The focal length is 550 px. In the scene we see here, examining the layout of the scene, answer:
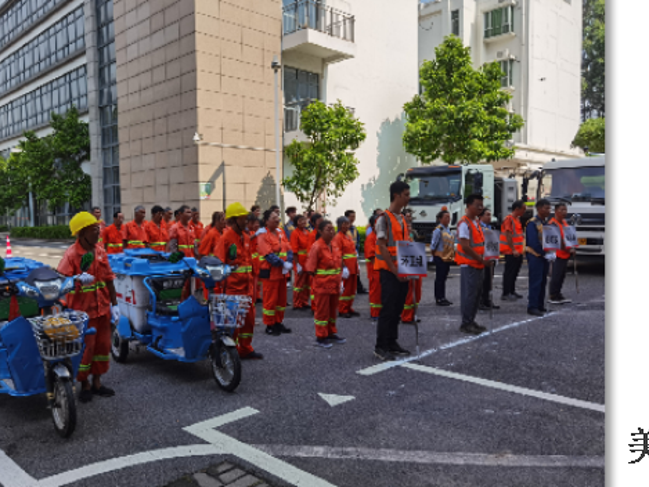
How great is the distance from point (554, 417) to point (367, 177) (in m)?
21.3

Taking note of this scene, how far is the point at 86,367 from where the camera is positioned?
486 centimetres

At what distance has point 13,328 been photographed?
425 centimetres

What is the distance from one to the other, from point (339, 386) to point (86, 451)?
2421mm

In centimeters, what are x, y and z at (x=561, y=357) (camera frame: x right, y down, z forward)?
(269, 131, 654)

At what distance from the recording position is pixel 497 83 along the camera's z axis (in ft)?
80.5

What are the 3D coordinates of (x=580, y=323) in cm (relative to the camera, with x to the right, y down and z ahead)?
(374, 117, 843)

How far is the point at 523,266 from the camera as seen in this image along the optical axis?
15914mm

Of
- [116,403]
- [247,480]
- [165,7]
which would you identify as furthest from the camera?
[165,7]

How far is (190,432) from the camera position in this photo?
4212 millimetres

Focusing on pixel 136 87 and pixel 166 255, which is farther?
pixel 136 87

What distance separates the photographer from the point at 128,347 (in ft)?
20.3

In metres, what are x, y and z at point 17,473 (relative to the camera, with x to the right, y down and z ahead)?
(-2.05, 1.54, 3.50)

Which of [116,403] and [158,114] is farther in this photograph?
[158,114]

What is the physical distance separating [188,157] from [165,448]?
18.3 meters

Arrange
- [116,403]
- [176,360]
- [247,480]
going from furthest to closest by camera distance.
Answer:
[176,360]
[116,403]
[247,480]

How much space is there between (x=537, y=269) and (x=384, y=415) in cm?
566

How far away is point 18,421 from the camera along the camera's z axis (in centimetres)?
442

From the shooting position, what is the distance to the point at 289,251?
969 centimetres

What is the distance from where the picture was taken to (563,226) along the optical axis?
958 centimetres

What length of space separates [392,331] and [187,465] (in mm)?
3350

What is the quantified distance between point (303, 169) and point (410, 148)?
671 cm

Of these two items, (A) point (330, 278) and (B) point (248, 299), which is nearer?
(B) point (248, 299)
